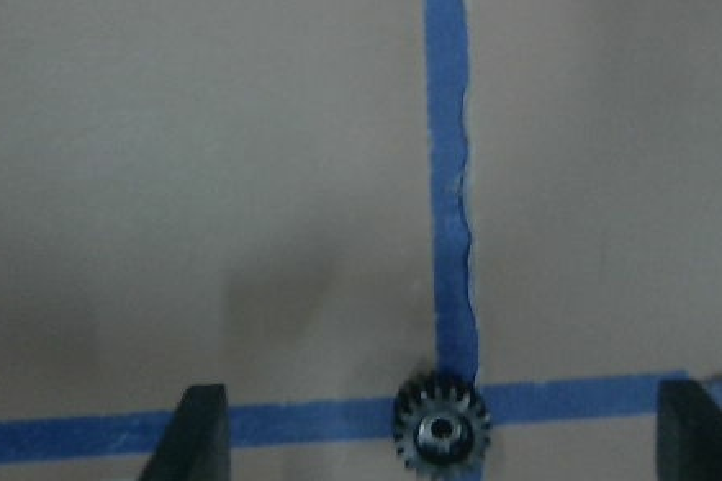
The arm brings its fingertips to the gear seen at (442, 421) by translating the gripper 0.2 cm right, 1.1 cm down and 1.3 cm forward.
